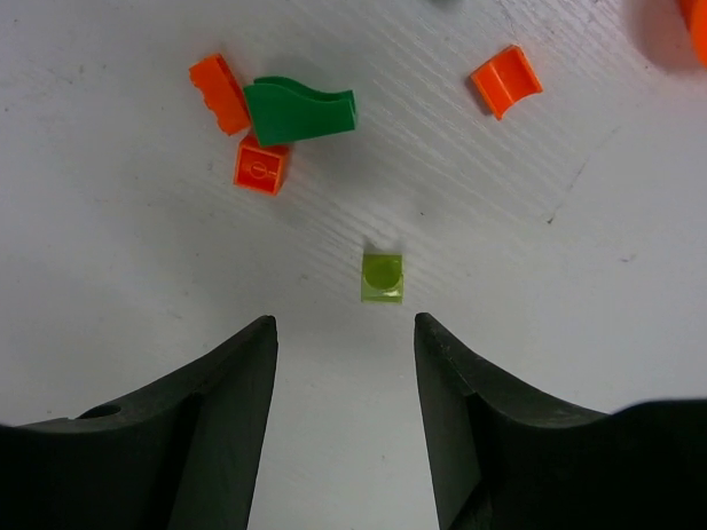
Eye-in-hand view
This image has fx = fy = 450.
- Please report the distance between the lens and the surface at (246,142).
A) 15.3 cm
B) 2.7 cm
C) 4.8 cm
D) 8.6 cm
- A
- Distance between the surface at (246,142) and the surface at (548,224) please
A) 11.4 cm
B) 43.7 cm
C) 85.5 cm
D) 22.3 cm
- A
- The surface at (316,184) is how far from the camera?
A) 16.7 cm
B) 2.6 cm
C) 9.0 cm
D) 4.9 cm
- A
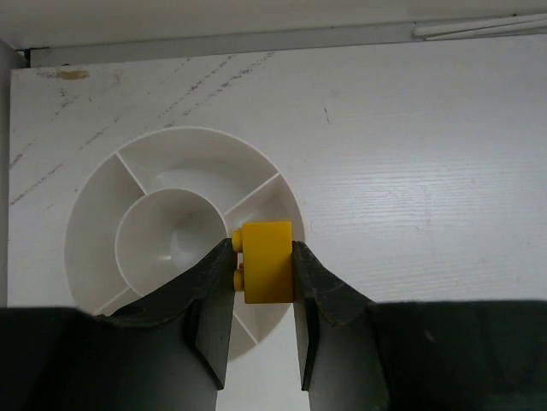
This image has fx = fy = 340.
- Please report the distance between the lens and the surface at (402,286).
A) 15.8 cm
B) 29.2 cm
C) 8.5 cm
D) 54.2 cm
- B
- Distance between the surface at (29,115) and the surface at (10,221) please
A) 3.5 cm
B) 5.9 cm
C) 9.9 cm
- C
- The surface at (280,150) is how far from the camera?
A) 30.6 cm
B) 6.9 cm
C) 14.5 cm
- A
